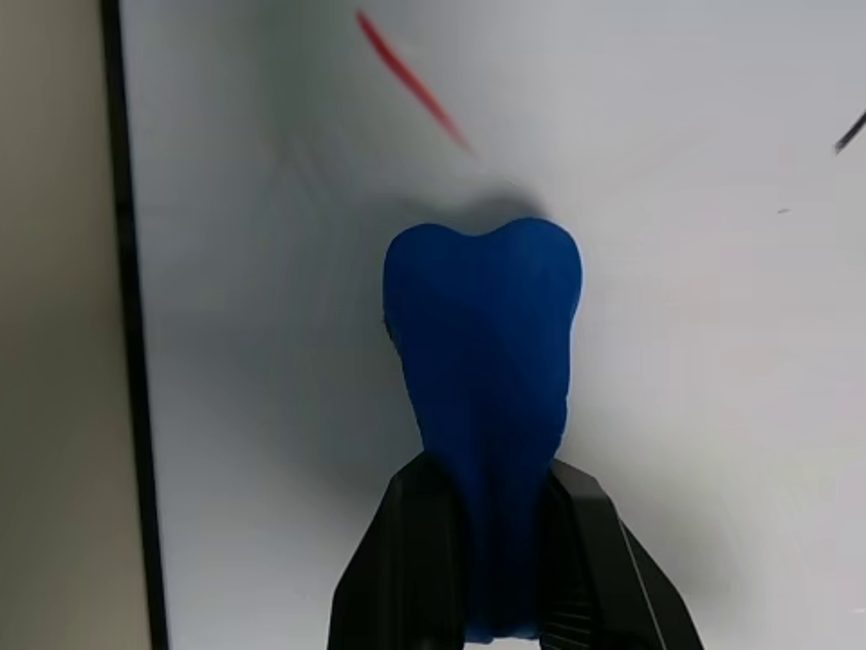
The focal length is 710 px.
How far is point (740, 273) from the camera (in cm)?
13.7
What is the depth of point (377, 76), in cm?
13.2
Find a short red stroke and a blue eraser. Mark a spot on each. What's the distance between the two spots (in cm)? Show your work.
Short red stroke: at (370, 31), depth ≈ 13.1 cm
Blue eraser: at (479, 306), depth ≈ 11.8 cm
Gap across the image ≈ 5.7 cm
Depth gap = 13.1 − 11.8 = 1.3 cm
Straight-line distance = √(gap across the image² + depth gap²) = √(5.7² + 1.3²) = 5.8 cm
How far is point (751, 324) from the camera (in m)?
0.139
